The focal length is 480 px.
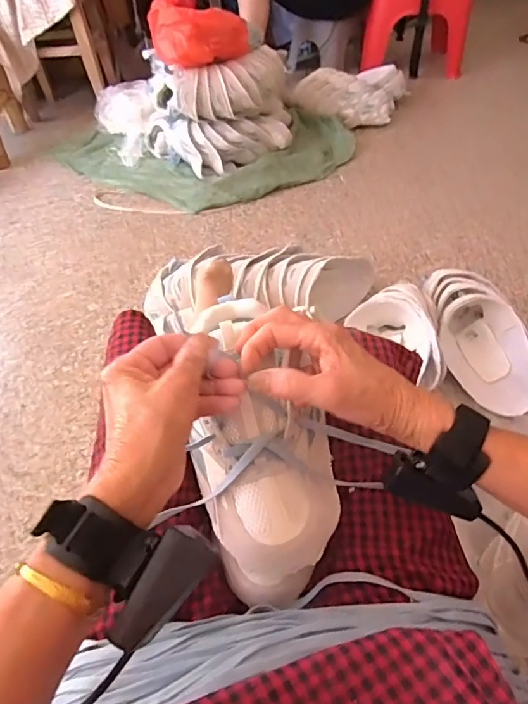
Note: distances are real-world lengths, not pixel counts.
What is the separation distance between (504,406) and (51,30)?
1.736 meters

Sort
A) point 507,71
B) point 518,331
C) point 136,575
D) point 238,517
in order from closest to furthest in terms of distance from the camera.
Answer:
point 136,575 → point 238,517 → point 518,331 → point 507,71

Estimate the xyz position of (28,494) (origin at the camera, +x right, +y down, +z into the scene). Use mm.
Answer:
(-412, 250, 845)

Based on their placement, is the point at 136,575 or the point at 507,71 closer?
the point at 136,575

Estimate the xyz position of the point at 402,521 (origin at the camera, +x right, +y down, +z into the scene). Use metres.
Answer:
(0.120, 0.146, 0.413)

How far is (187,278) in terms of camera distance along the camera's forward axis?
1.004 m

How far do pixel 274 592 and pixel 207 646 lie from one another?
0.260 ft

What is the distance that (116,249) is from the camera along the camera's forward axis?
1276 millimetres

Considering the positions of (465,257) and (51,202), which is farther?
(51,202)

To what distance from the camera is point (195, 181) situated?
145.6cm

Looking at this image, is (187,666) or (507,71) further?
(507,71)

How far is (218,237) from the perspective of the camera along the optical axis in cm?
130.6

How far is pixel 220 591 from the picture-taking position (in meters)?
0.404

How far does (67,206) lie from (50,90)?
0.819 metres

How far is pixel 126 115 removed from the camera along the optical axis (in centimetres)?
159.2

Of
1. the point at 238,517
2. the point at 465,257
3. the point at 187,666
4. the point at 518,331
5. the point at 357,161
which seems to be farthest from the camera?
the point at 357,161

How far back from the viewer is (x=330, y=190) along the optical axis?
4.645 feet

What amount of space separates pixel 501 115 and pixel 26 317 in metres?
1.656

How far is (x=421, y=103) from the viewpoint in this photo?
1.706m

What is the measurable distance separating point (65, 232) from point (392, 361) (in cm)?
114.0

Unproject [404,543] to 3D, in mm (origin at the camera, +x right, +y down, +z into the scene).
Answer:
(117, 159, 398)

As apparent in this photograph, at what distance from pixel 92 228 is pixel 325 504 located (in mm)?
1174

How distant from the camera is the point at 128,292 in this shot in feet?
3.836
